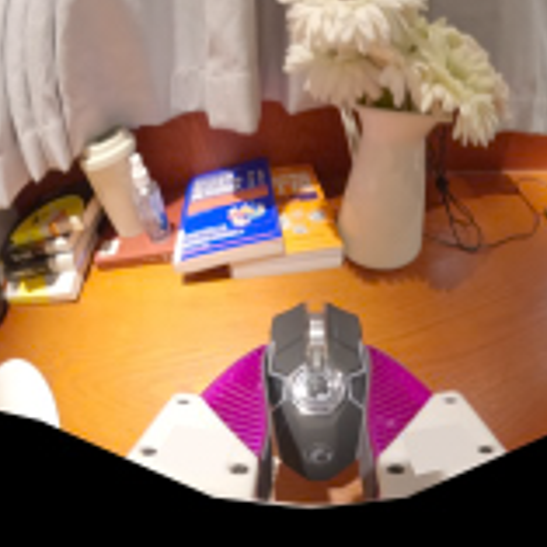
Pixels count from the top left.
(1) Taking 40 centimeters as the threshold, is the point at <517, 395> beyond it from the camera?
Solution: No.
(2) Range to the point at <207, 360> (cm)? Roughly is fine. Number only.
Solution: 34
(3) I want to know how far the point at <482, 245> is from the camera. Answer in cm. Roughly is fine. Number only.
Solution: 41
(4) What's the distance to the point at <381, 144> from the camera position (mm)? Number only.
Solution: 296
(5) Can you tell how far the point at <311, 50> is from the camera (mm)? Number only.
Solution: 226
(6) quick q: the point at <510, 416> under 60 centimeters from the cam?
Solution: Yes.
